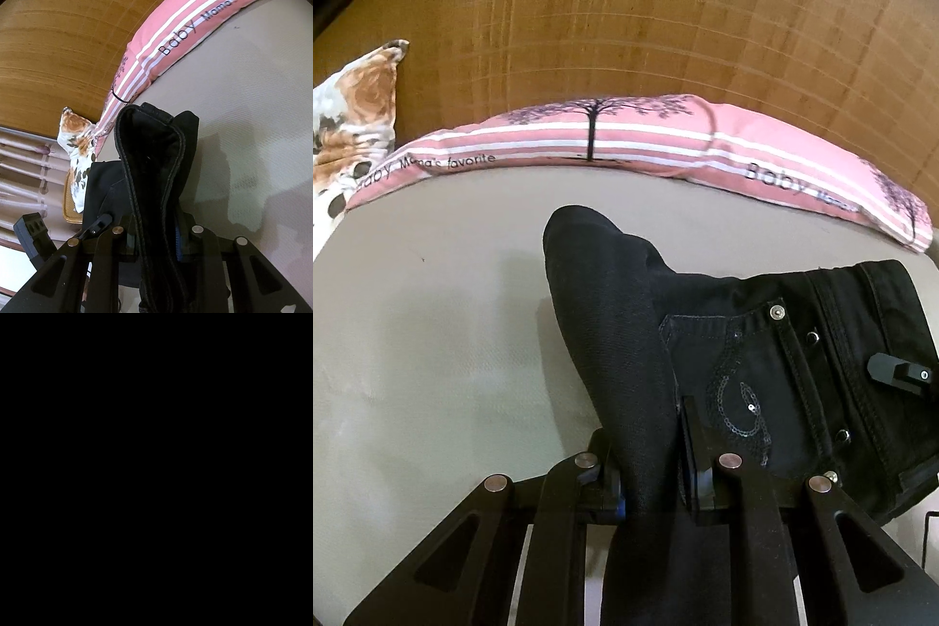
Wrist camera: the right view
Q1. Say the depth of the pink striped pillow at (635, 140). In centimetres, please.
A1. 29.9 cm.

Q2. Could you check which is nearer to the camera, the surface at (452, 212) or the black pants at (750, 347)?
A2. The black pants at (750, 347).

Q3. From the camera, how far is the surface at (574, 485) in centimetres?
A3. 6.7 cm.

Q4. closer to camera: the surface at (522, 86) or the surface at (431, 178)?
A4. The surface at (431, 178).

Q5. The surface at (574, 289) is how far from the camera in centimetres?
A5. 11.9 cm.

